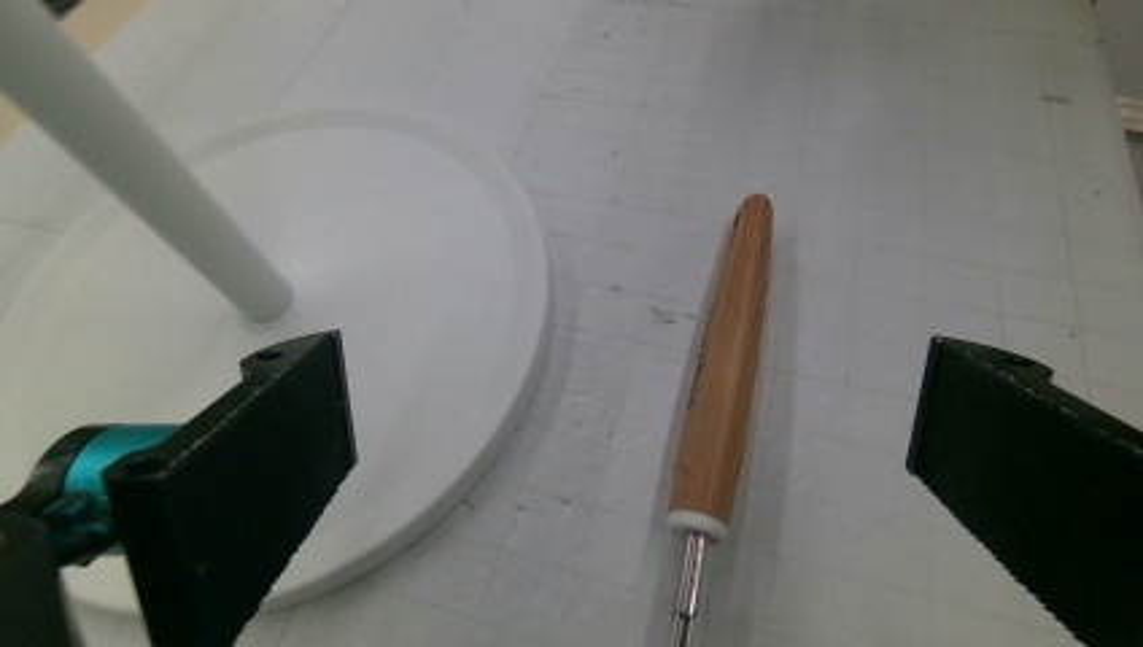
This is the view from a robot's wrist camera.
> How broad is the round light-wood handle (millimeters)?
Just about 18 mm.
